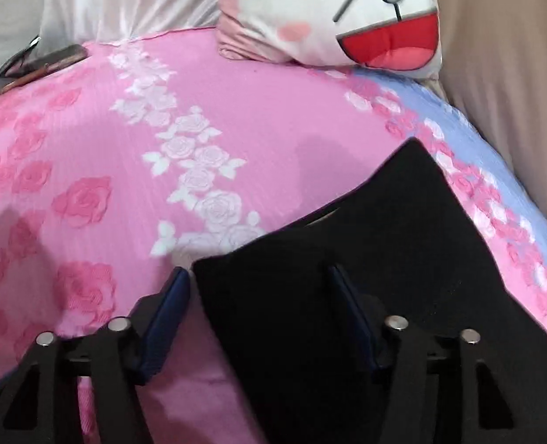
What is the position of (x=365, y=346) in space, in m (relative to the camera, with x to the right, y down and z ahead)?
(0.027, 0.037, 0.071)

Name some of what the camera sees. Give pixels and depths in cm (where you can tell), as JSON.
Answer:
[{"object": "cartoon pillow", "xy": [345, 2], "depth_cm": 21.8}, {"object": "pink rose sheet", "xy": [90, 161], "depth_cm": 16.9}, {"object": "black pants", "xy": [367, 266]}, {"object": "phone", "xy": [37, 69]}]

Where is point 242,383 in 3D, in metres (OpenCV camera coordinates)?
(-0.013, 0.077, 0.111)

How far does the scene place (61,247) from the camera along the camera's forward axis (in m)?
0.127

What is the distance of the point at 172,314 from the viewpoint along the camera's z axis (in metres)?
0.093

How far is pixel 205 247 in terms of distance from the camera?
160 mm

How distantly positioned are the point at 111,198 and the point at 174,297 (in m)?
0.103

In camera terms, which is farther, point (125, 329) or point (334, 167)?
point (334, 167)

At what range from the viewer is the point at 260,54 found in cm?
27.8

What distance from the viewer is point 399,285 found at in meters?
0.133

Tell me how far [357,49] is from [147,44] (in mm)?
296

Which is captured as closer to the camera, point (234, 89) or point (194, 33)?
point (234, 89)

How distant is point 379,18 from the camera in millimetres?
231

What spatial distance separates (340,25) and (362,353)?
0.311 metres

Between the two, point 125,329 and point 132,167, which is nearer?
point 125,329

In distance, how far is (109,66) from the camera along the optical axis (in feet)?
0.847

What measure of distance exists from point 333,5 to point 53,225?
0.332 meters

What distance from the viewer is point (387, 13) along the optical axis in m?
0.227
